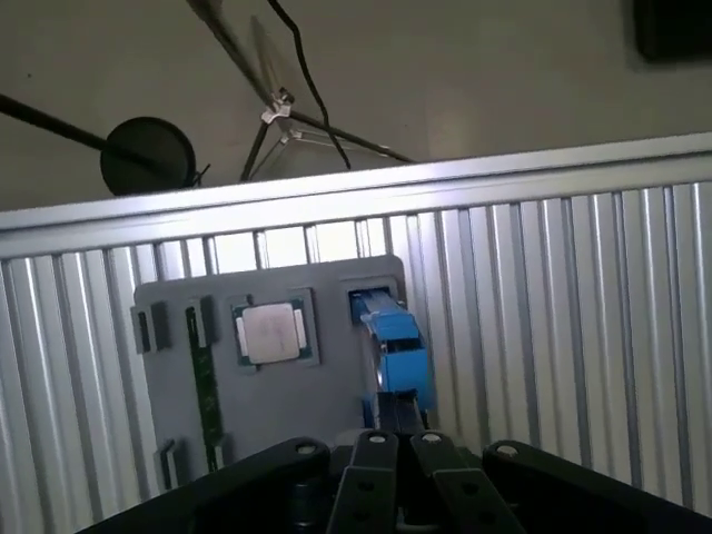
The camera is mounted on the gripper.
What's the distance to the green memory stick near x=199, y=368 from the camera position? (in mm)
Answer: 326
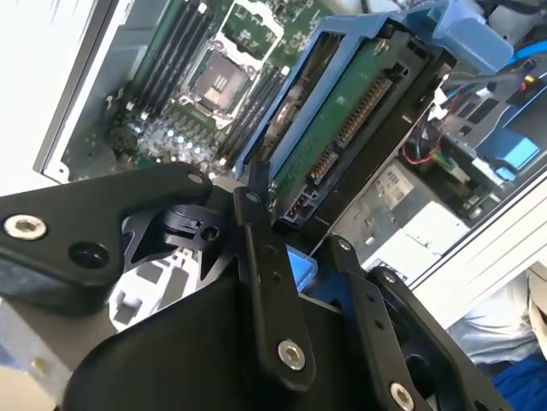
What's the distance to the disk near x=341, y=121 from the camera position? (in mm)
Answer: 120
